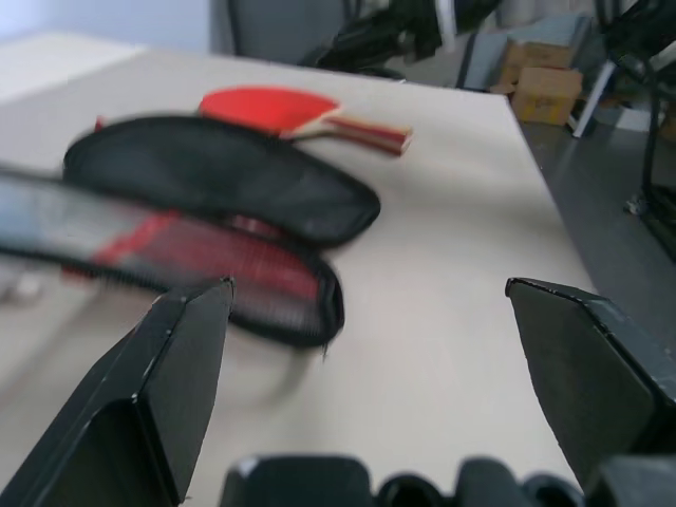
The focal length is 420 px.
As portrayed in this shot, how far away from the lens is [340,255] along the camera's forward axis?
0.30m

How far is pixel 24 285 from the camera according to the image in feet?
0.81

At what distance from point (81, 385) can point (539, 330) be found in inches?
3.39

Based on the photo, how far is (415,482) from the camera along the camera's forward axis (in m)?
0.06

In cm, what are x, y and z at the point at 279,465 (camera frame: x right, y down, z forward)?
(-0.8, 2.8, 5.5)

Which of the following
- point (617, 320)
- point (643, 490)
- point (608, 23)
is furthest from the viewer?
point (608, 23)

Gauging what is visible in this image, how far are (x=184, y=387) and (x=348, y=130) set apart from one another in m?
0.43

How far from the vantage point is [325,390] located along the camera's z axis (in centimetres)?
21.2

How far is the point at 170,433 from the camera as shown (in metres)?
0.07

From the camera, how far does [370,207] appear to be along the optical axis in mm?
340

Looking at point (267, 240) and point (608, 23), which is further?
point (608, 23)

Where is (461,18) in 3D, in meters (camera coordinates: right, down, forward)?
(0.089, -0.175, 0.303)

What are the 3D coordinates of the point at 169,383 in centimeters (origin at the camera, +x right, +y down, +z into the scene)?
(-2.7, 2.0, 6.5)

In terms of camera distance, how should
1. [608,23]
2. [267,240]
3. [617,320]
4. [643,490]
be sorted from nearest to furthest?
[643,490] < [617,320] < [267,240] < [608,23]

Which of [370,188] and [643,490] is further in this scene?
[370,188]

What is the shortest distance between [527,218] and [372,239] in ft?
0.50

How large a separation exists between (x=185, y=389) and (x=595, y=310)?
7.3 cm

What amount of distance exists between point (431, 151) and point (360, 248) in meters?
0.21

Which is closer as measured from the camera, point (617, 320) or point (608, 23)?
point (617, 320)

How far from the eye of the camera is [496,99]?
65.1cm

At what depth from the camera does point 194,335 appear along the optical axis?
76 mm

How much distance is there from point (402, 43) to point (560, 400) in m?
0.31

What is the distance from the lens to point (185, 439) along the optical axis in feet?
0.23
